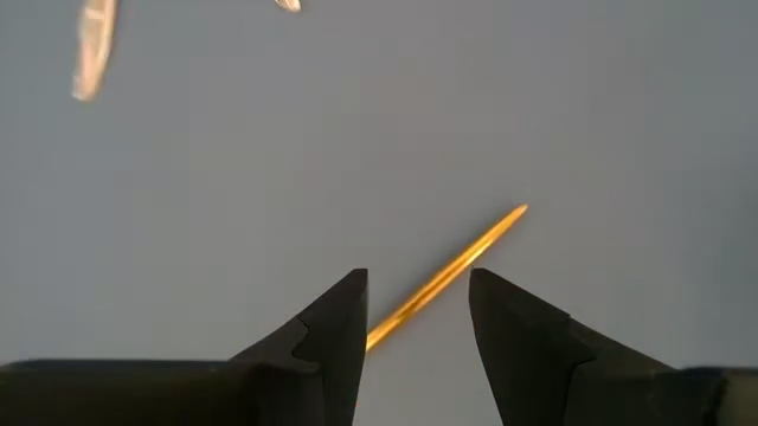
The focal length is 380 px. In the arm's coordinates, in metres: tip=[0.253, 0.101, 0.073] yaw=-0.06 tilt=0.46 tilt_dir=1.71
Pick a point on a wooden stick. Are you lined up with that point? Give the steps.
Wooden stick: at (444, 278)
Where the gripper would land: (419, 272)
Gap right in the image: about 0.012 m
Gap up in the image: about -0.003 m
Image right, in the arm's axes = (cos(yaw), sin(yaw)) = (cos(-0.06), sin(-0.06)) = (0.998, -0.060)
Image up, in the arm's axes = (-sin(yaw), cos(yaw)) = (0.060, 0.998)
Move = gap right * image right + gap up * image up = 0.012 * (0.998, -0.060) + (-0.003) * (0.060, 0.998) = (0.012, -0.004) m
New position = tip + move = (0.253, 0.101) + (0.012, -0.004) = (0.265, 0.097) m
Distance to move = sqrt(0.012^2 + (-0.004)^2) = 0.013 m
Lined up (within 0.02 m)? 0.013 < 0.02, so yes
